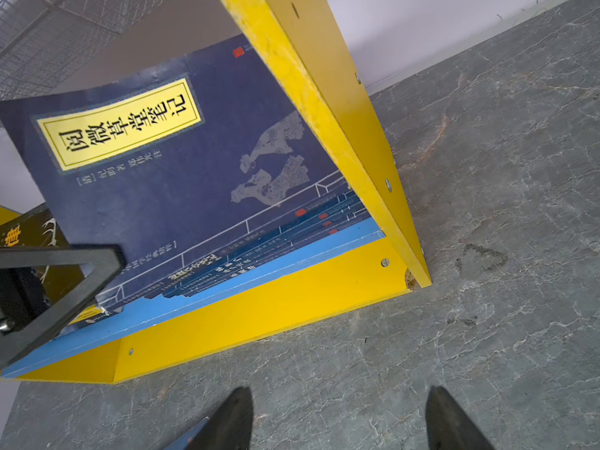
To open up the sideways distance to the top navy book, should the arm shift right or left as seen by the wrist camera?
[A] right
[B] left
A
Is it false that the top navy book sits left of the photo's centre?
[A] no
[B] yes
A
